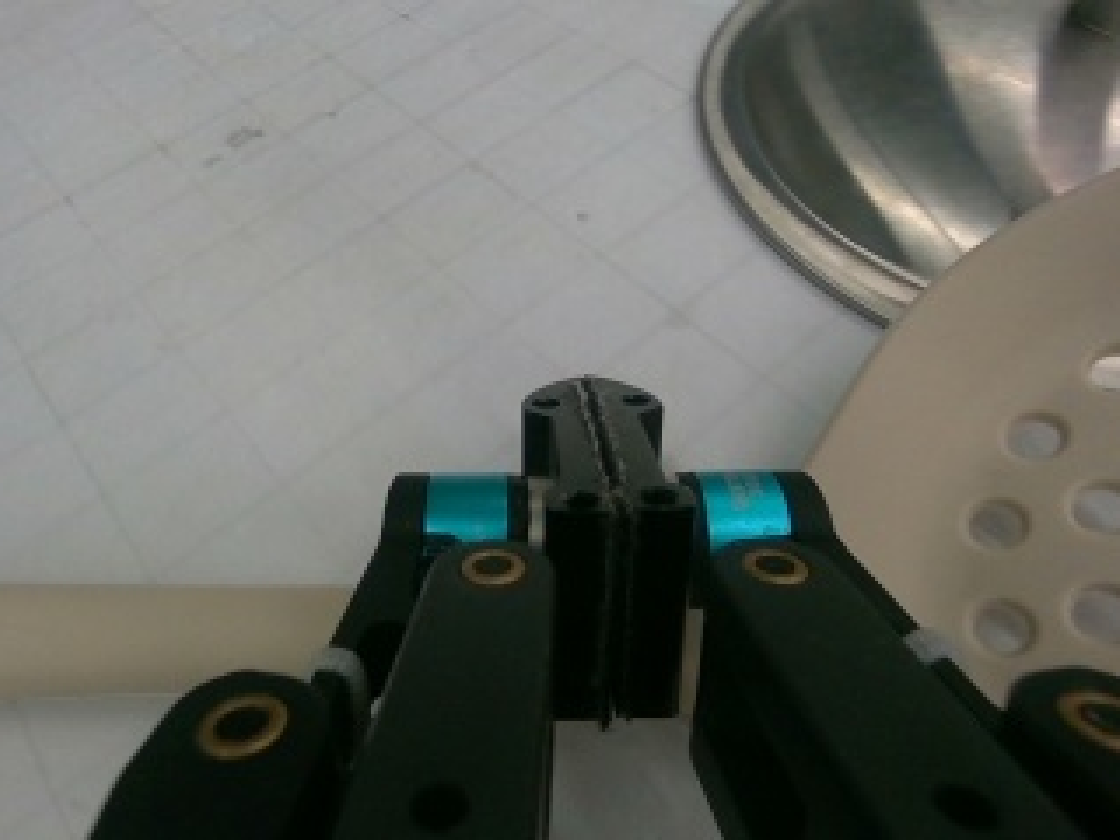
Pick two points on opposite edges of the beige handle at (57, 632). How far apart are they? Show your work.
Real size: about 1.4 cm
Opposite edges: (57, 589), (57, 694)
Apparent size = 694 - 589 = 105 px
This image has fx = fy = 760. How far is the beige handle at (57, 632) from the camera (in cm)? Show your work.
Depth = focal length * real size / apparent size = 760 * 1.4 / 105 = 10.1 cm
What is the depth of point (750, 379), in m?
0.12
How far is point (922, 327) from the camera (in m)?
0.09
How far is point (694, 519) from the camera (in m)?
0.07
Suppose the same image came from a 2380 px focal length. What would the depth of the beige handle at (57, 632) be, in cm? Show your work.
Depth = focal length * real size / apparent size = 2380 * 1.4 / 105 = 31.7 cm
